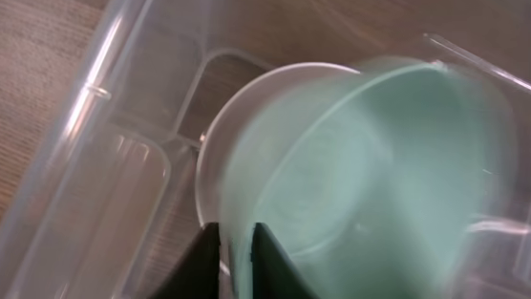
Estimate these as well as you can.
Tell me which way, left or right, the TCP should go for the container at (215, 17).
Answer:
left
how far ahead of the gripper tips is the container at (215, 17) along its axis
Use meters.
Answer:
around 0.155 meters
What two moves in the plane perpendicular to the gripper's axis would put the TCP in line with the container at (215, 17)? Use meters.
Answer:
0.016 meters to the left; 0.046 meters up
